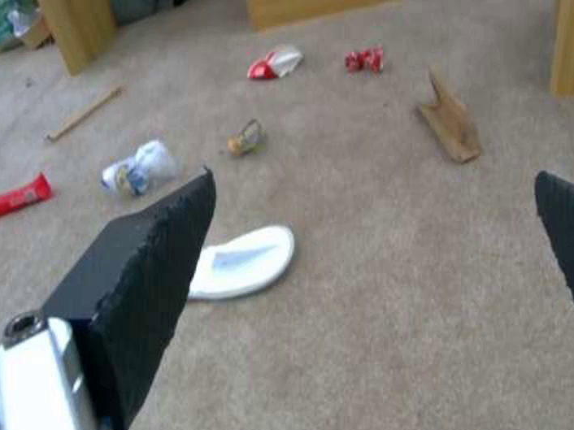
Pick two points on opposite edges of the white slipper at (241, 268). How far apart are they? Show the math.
Real size ~ 8.9 cm
Edges: (232, 241), (250, 293)
Size in the image = sqrt((250 - 232)**2 + (293 - 241)**2) = 55 px
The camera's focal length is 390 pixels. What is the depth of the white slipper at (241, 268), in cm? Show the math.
Distance = focal length * real size / size in the image = 390 * 8.9 / 55 = 63.1 cm
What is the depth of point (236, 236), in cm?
74.4
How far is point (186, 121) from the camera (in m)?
1.071
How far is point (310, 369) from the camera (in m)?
0.549
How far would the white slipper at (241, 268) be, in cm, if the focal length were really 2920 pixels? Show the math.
Distance = focal length * real size / size in the image = 2920 * 8.9 / 55 = 472.5 cm
